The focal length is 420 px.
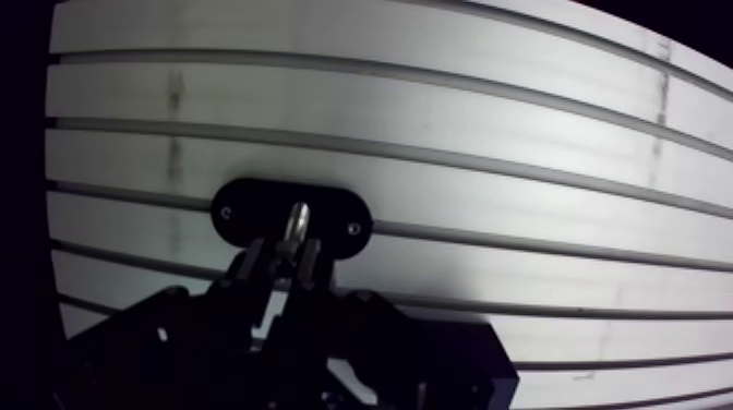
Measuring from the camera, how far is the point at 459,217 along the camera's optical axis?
268 mm

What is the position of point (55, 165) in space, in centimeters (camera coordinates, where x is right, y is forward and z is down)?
(-23.9, 25.9, -4.0)

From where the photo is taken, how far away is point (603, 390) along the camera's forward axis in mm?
307

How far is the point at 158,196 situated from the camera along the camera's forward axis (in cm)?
27.2

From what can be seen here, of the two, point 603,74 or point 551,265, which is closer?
point 603,74

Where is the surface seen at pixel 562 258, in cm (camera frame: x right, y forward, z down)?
(14.4, 27.5, 3.1)

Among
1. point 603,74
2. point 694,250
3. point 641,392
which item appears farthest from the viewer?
point 641,392

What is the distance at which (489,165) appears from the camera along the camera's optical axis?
0.26m

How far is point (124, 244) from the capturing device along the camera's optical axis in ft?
0.90

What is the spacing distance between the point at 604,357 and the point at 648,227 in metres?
0.12

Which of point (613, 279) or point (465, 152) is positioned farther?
point (613, 279)

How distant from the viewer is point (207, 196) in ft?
0.87

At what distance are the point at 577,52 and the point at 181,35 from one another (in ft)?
0.87

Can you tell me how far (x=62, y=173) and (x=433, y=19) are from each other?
291 mm

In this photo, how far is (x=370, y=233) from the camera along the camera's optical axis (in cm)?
25.8

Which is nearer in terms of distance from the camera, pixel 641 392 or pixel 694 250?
pixel 694 250

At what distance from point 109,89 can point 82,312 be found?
0.19m

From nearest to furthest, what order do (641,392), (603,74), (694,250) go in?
1. (603,74)
2. (694,250)
3. (641,392)

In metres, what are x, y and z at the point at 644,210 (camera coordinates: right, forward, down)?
(0.214, 0.265, -0.004)

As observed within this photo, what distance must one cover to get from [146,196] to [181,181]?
0.04 meters

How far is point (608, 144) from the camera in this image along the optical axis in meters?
0.25

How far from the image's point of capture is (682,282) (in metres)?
0.28

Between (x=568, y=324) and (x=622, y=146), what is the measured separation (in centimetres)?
14.0
